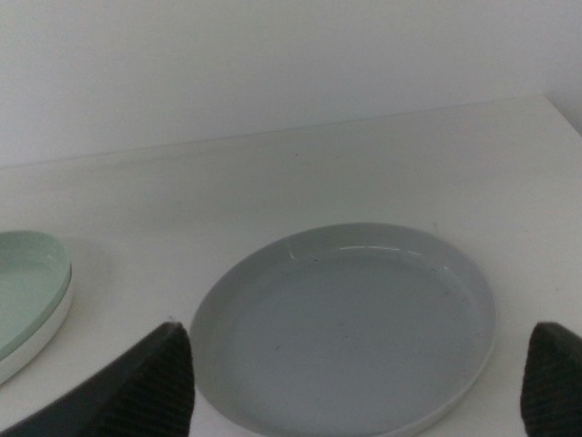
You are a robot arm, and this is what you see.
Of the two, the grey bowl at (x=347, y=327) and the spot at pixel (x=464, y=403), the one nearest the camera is the spot at pixel (x=464, y=403).
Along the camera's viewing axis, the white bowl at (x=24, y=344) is 36 centimetres out.
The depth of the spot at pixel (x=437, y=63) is 59 centimetres.
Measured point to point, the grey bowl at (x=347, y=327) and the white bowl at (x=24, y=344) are 21 centimetres apart.
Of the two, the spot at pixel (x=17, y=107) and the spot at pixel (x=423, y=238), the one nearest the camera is the spot at pixel (x=423, y=238).
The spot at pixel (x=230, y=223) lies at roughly 48 centimetres from the camera.
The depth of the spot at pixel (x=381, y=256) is 39 centimetres.
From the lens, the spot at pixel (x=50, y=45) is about 59 centimetres away.
